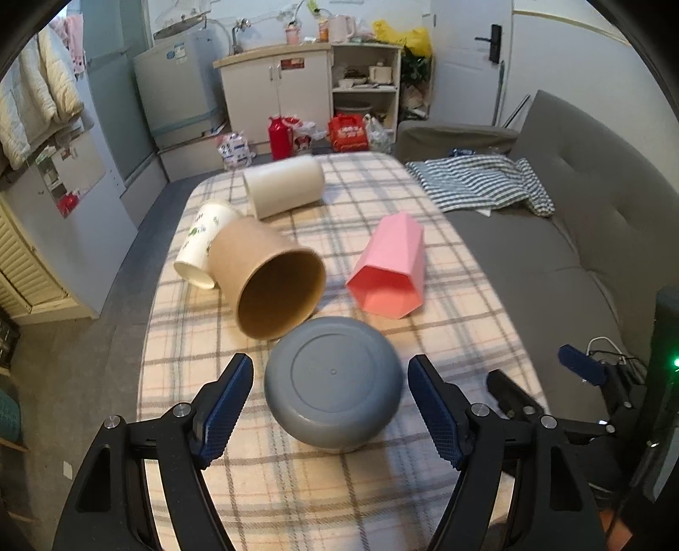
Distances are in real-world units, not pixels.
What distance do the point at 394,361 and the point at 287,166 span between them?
0.939 ft

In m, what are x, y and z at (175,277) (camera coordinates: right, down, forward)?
(-0.195, -0.016, 0.289)

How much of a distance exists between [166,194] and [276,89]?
3.413 feet

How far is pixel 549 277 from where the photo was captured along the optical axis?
517 millimetres

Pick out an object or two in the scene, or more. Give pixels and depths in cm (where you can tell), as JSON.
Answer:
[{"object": "brown paper cup", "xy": [271, 284], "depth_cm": 26.8}, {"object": "pink cup", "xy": [388, 271]}, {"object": "white printed cup", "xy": [203, 244], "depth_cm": 24.3}, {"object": "checked blanket", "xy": [297, 500], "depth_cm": 14.9}, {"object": "cream cup", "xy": [284, 185], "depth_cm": 30.8}, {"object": "grey cup", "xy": [334, 390], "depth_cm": 10.9}]

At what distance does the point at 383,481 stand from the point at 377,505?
0.021 m

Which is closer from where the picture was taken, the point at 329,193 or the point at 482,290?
the point at 482,290

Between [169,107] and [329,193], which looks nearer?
[329,193]

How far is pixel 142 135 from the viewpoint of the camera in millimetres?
1202

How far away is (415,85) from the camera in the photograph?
4.909 feet

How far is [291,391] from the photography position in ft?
0.359

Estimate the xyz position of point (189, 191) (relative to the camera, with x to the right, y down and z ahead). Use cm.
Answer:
(-93.2, -65.1, 146.2)

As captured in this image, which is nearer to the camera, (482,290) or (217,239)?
(217,239)

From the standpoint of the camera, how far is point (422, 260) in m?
0.238

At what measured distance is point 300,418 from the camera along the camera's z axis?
4.06 inches

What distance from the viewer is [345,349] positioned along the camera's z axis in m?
0.120

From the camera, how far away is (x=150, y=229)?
124.5 centimetres

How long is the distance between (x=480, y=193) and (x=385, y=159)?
44.8 cm
